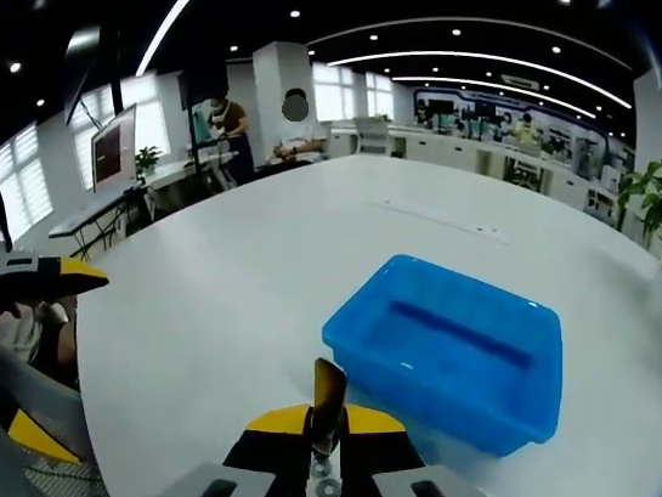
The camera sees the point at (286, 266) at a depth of 0.33 metres.
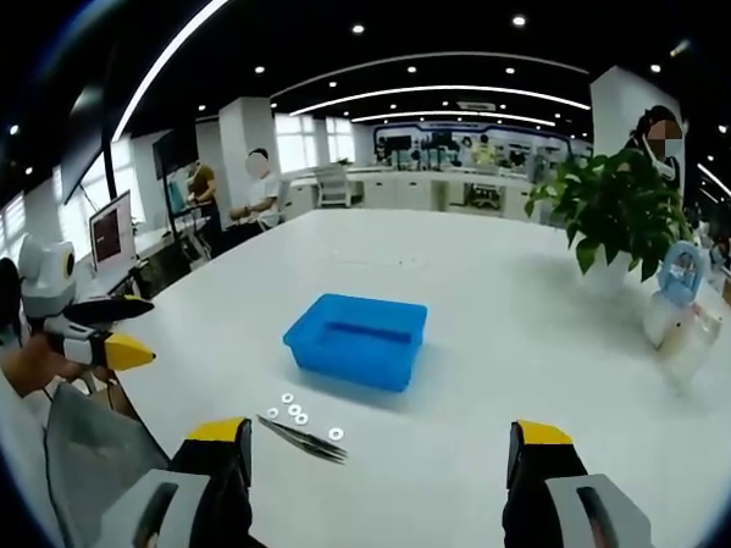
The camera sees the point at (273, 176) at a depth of 2.25 metres.
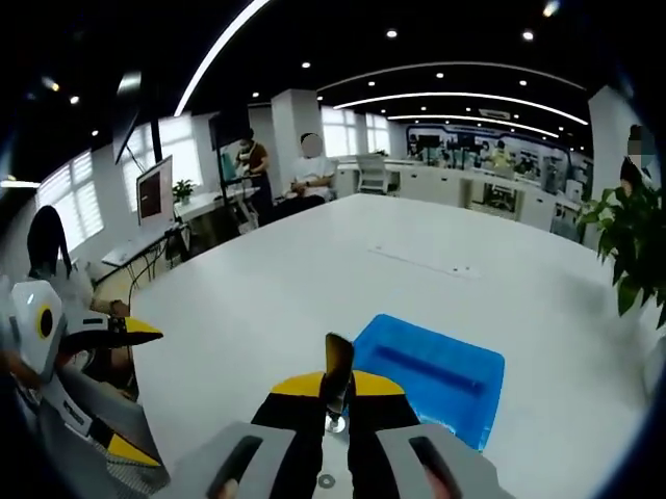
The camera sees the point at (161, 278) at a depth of 0.53 metres.
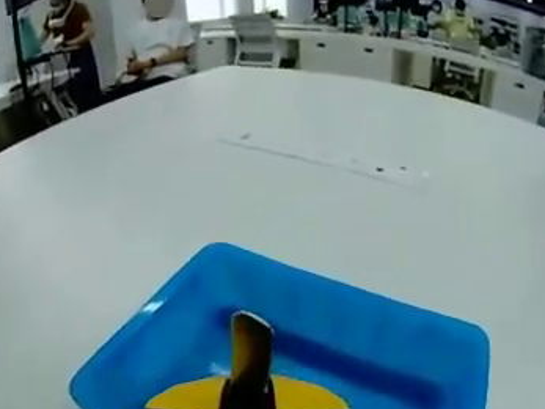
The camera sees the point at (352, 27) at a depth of 4.78 metres.
